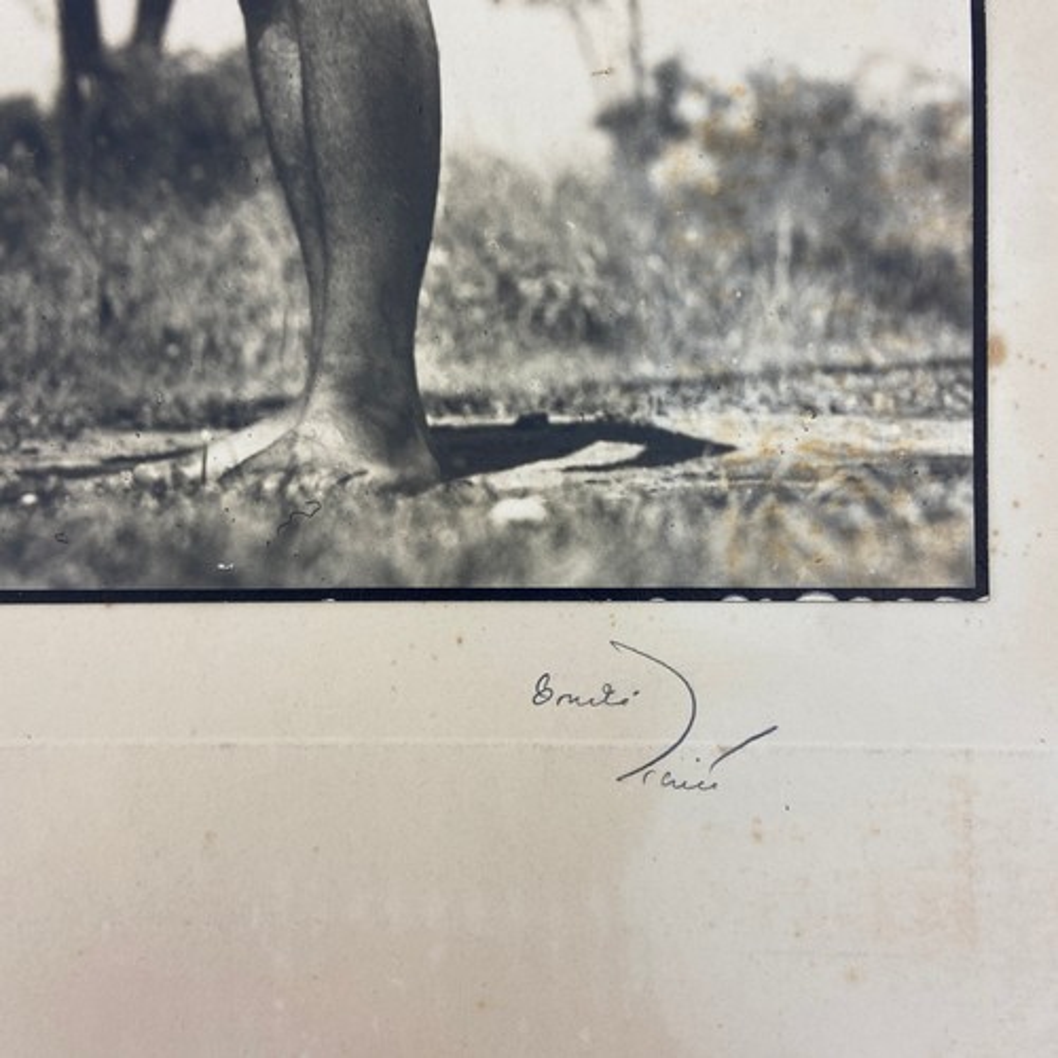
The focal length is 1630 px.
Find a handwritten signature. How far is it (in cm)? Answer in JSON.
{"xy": [663, 758], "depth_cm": 28.8}
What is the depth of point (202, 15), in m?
0.292
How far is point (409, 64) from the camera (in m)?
0.291
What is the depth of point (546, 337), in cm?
29.0
